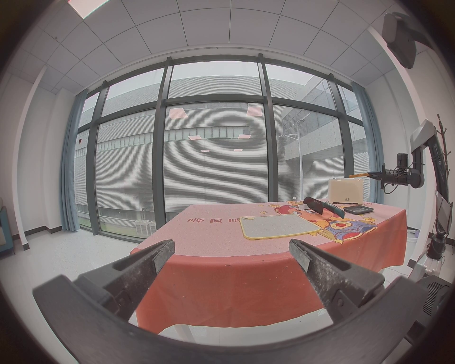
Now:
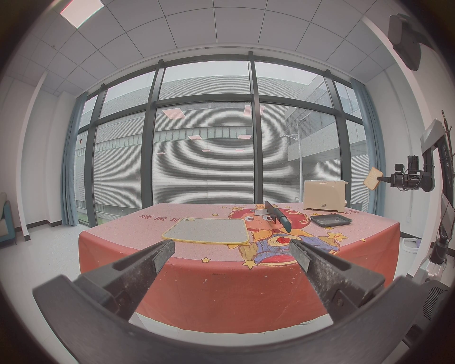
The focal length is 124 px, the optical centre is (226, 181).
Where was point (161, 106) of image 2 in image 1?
[169, 104]
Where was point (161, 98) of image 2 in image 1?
[170, 96]
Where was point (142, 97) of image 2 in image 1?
[146, 95]
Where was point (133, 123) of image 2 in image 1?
[137, 122]
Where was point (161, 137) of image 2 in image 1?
[170, 136]
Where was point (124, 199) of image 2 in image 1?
[127, 201]
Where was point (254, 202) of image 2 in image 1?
[268, 201]
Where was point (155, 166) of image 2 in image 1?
[164, 168]
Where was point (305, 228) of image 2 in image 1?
[345, 216]
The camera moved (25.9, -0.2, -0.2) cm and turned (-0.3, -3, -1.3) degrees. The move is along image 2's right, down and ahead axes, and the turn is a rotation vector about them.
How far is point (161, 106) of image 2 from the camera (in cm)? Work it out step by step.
Same point in image 1: (169, 104)
Lens distortion: too large to triangulate
Depth ≈ 154.0 cm
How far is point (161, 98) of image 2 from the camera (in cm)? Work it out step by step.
Same point in image 1: (170, 96)
Lens distortion: too large to triangulate
Depth ≈ 156.1 cm
